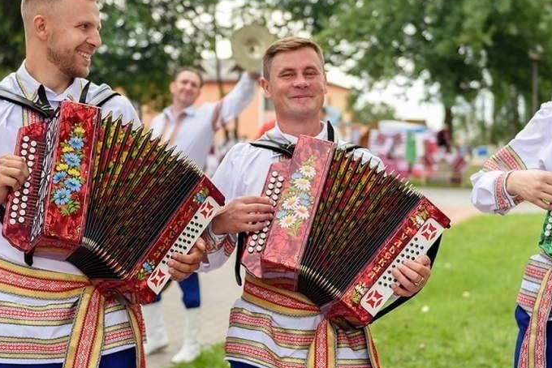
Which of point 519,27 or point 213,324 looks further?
point 519,27

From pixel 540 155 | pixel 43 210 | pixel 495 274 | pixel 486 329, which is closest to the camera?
pixel 43 210

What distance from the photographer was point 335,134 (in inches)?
126

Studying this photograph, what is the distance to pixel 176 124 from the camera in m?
6.65

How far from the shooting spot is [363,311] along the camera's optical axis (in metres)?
2.90

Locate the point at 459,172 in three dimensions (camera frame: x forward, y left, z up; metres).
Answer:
(27.84, -5.96, 0.38)

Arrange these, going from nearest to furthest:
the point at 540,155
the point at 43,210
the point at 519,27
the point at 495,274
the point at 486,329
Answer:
the point at 43,210 < the point at 540,155 < the point at 486,329 < the point at 495,274 < the point at 519,27

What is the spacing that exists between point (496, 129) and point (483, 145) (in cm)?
531

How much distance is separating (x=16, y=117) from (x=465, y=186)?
83.6ft

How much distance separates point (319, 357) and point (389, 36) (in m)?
26.1

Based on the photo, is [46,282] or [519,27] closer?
[46,282]

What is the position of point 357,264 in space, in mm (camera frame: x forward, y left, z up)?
(2908, -274, -271)

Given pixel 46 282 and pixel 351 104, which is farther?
pixel 351 104

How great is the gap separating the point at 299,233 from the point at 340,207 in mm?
164

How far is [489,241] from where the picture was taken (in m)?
12.9

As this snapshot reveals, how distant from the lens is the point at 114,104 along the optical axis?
3016 mm

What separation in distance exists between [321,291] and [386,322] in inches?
202

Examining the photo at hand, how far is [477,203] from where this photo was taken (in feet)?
10.4

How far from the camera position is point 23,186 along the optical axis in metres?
2.67

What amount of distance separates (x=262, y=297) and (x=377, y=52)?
26484 mm

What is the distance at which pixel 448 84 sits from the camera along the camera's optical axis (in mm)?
28252

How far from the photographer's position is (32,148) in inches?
105

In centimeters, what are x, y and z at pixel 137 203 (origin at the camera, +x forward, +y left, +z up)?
(280, 44, -6)
